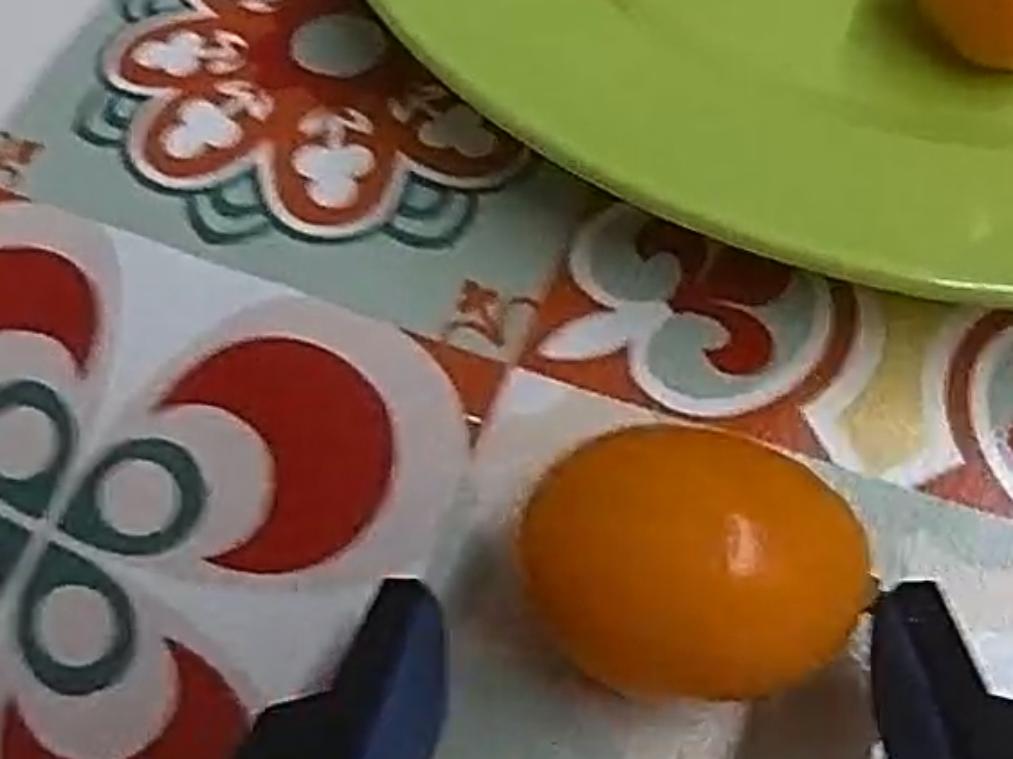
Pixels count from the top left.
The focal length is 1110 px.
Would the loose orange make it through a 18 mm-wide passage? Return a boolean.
False
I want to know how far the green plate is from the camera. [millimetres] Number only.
145
